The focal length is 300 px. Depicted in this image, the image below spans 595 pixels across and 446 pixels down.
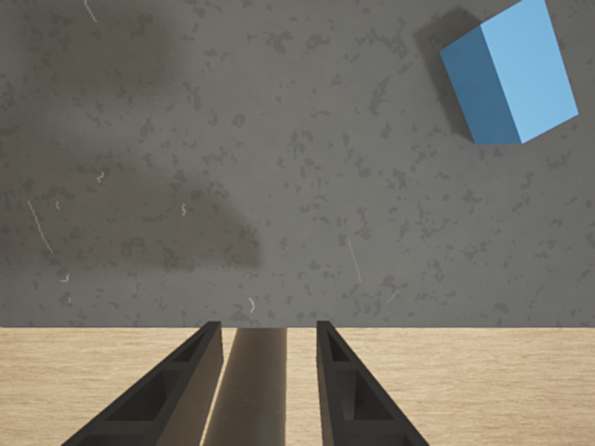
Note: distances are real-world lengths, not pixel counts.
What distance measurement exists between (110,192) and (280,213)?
89 millimetres

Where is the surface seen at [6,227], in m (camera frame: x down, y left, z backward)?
(0.002, 0.154, -0.159)

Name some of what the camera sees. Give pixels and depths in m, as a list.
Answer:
- block [510,76]: 0.117 m

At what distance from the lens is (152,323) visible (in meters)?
0.175

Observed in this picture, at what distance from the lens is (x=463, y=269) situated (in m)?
0.171

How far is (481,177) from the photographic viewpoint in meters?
0.159

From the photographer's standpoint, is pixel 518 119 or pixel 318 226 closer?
pixel 518 119

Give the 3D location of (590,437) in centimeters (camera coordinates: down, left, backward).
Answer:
(83.2, -113.9, -116.7)

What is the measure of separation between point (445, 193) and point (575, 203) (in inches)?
2.83

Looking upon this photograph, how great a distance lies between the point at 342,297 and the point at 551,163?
5.18 inches

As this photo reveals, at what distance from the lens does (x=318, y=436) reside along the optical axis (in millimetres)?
1135

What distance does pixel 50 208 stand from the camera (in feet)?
0.517

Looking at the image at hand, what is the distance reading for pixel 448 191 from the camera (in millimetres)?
160

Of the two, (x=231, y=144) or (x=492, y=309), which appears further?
(x=492, y=309)

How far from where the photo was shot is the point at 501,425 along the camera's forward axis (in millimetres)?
1143

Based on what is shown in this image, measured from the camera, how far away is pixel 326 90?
5.78 inches

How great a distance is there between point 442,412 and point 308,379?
0.528m

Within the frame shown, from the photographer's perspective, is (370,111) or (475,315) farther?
(475,315)
